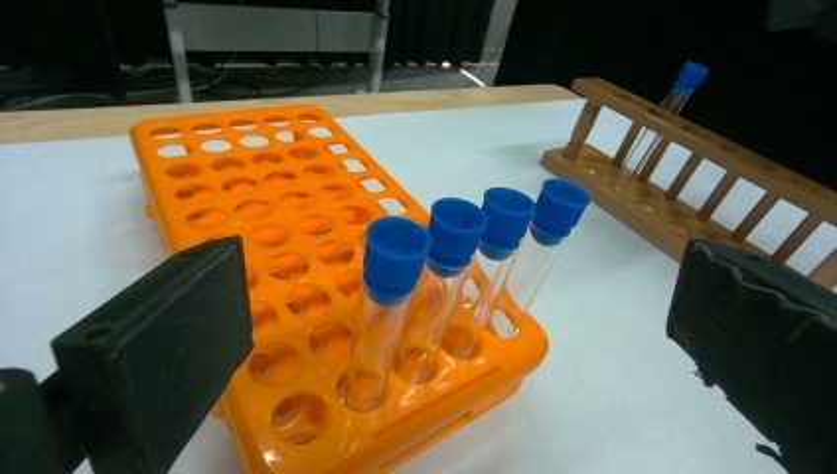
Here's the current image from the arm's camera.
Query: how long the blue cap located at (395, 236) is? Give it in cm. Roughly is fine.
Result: I'd guess 2cm.
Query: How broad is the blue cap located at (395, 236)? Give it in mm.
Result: Approximately 14mm.
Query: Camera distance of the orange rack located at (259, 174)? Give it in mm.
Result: The orange rack located at (259, 174) sits about 239mm away.
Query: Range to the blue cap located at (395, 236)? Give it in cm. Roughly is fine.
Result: Roughly 11cm.
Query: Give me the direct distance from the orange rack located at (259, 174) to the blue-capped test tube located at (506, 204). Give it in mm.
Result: approx 158mm
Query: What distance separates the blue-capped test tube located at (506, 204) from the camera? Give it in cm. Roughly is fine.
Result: Around 13cm.
